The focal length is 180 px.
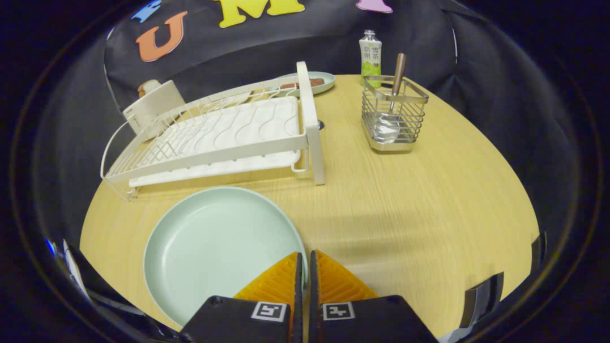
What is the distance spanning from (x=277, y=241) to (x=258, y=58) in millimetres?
732

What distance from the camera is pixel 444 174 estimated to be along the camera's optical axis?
7.84 inches

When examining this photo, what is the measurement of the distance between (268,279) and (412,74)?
35.01 inches

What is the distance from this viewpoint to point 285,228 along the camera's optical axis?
163 mm

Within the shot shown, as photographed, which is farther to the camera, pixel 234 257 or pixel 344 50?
pixel 344 50

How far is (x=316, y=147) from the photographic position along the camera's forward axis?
17.0cm

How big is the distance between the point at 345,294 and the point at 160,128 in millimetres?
610

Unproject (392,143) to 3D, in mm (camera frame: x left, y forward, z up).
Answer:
(-116, 223, 45)

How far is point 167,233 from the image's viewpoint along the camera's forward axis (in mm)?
171

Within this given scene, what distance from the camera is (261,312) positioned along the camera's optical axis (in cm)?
5.2

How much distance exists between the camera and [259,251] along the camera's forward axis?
15.7 cm

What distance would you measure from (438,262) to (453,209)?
80 mm

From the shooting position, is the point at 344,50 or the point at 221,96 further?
the point at 344,50

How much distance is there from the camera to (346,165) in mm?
235

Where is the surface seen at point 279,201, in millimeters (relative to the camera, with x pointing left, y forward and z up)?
(29, 205, -40)

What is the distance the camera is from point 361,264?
141 mm

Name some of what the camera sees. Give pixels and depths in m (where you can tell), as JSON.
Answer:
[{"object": "table", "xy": [422, 211], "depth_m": 0.168}, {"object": "pale green plate", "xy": [213, 251], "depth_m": 0.162}, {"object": "dish rack", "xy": [218, 134], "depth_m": 0.331}, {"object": "wire basket", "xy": [393, 115]}]
